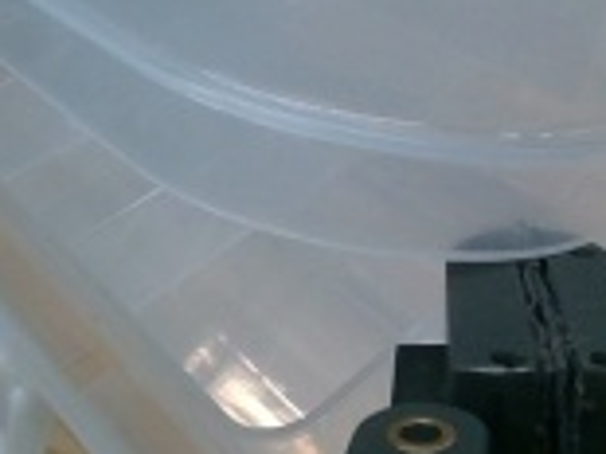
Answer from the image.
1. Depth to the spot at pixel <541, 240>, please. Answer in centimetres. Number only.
11.1
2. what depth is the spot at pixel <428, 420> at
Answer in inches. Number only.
2.9
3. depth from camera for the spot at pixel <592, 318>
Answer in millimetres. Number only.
86
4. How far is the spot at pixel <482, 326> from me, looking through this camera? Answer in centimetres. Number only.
8.7
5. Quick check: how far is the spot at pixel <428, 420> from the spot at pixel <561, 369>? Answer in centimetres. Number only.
1.6
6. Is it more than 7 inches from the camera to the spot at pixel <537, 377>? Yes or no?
no
